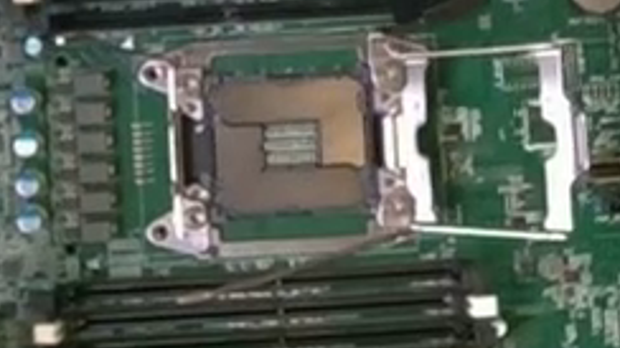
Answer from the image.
Query: How wide is the CPU socket @ (296, 158) from the gripper's point of view?
Result: Looks like 3.4 inches.
Query: what depth is the motherboard @ (184, 184) at
Result: 14.0 inches, roughly.
Query: How long would a straight line from the CPU socket @ (296, 158) to the motherboard @ (184, 184) be?
Result: It's about 1.6 inches.
Query: What's the camera's distance to the CPU socket @ (296, 158)?
Result: I'd say 14.0 inches.
